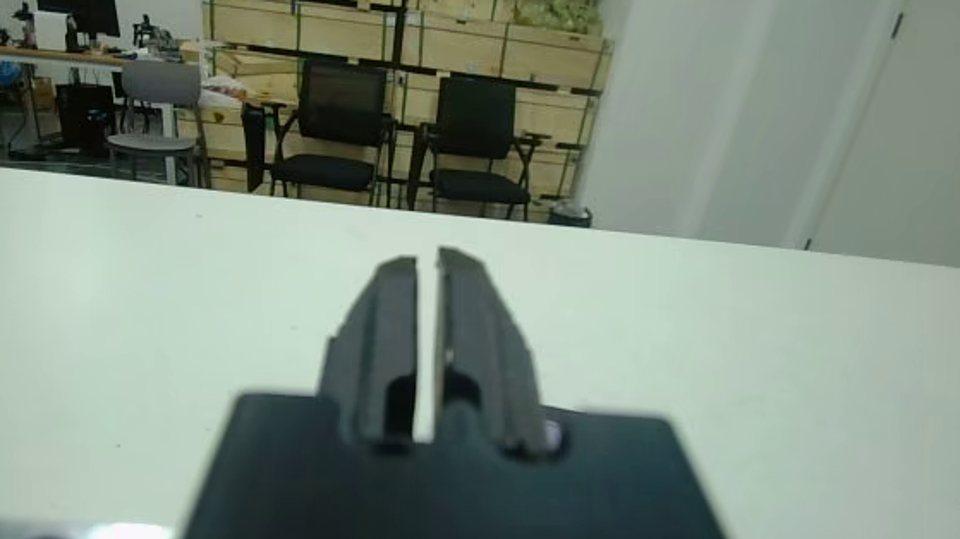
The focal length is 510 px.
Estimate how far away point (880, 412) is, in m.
0.331
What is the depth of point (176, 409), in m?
0.249
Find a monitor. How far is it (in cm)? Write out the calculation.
Pixel: (90, 2)
Endpoints: (39, 2), (116, 11)
Span in pixels = √((116 − 39)² + (11 − 2)²) = 78 px
Real span ≈ 45.9 cm
Distance from the camera = focal length × real span ÷ span in pixels = 510 × 45.9 ÷ 78 = 300.1 cm
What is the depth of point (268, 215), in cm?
54.7
